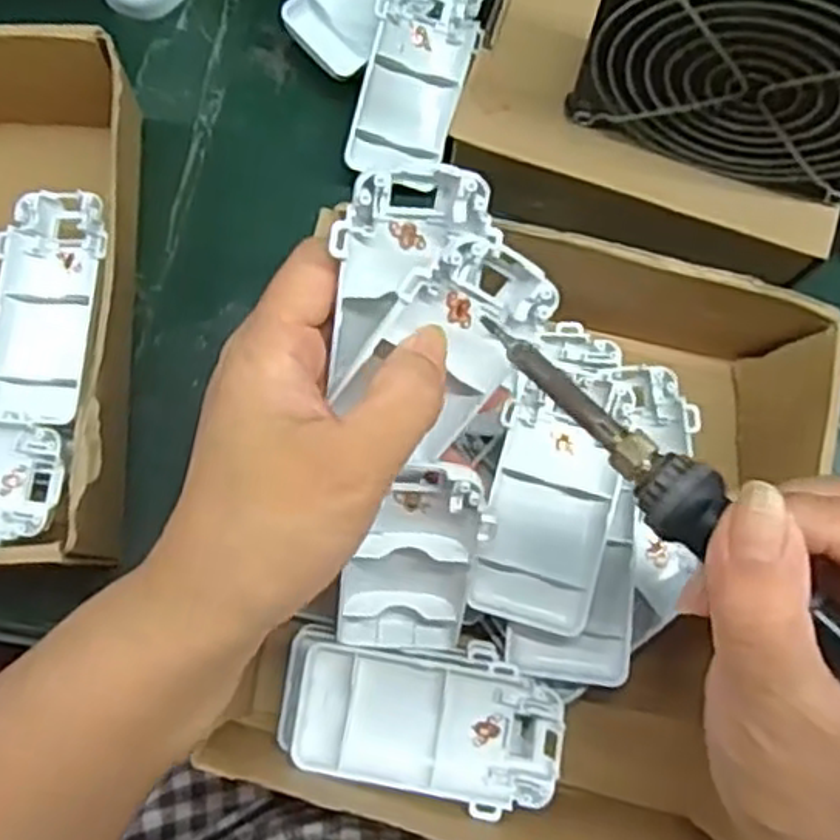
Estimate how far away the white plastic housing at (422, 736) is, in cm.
33.5
